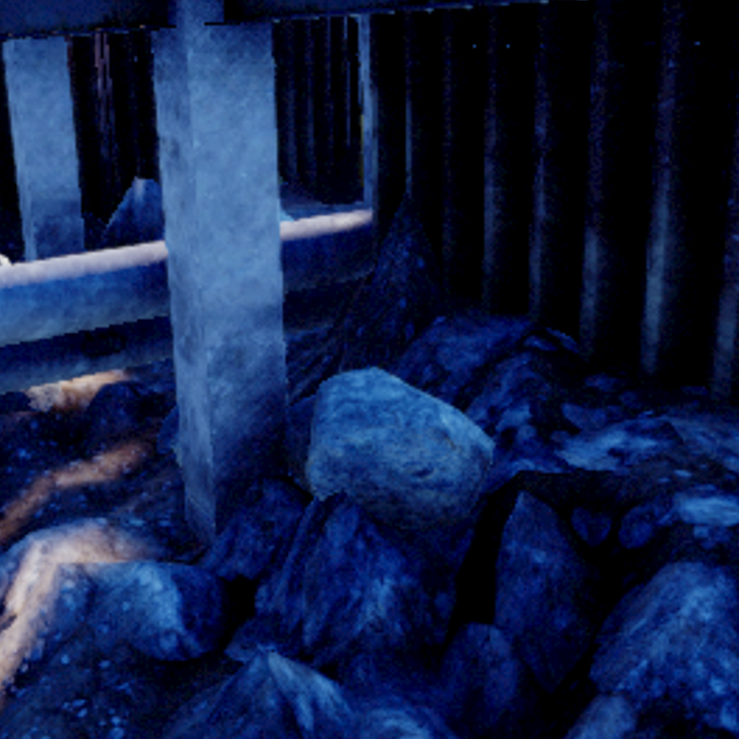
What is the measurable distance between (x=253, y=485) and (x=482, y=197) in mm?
2912

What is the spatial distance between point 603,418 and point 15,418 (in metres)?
6.10

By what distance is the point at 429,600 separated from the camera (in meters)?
5.27

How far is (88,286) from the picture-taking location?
743 cm

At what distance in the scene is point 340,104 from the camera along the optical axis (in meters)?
21.6

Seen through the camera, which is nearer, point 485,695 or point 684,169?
point 485,695

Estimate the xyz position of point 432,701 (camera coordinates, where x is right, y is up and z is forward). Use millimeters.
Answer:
(247, -1617, 4856)

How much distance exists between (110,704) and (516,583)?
2.26m

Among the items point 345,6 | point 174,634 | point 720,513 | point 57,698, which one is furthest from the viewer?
point 174,634

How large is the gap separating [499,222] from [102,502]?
4280 mm

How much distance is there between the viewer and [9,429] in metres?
9.15

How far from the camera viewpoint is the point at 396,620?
5.13m

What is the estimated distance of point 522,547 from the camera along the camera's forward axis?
4.93m

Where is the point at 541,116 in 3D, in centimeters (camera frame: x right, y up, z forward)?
(114, 179, 641)

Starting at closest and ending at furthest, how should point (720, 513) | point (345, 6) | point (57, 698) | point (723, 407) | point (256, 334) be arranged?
point (345, 6), point (720, 513), point (57, 698), point (723, 407), point (256, 334)

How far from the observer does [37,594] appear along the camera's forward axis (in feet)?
19.0

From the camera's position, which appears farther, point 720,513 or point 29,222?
point 29,222

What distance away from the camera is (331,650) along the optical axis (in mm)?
5118

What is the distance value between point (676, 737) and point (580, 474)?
1500 millimetres

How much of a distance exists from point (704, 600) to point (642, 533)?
0.64m

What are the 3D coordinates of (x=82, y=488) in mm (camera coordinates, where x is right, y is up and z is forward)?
(-2760, -1121, 8336)

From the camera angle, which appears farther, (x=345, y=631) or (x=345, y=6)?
(x=345, y=631)

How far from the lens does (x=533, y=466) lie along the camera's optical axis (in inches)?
208
